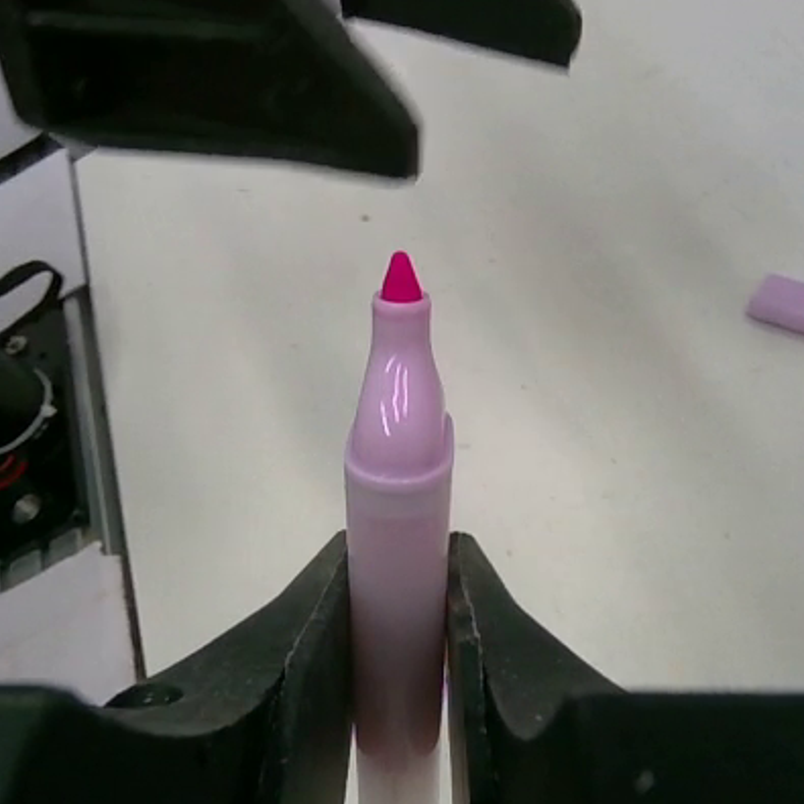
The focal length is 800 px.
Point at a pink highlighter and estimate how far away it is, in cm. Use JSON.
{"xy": [402, 438], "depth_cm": 10.2}
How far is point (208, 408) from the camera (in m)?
0.496
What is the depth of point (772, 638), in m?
0.330
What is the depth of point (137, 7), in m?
0.158
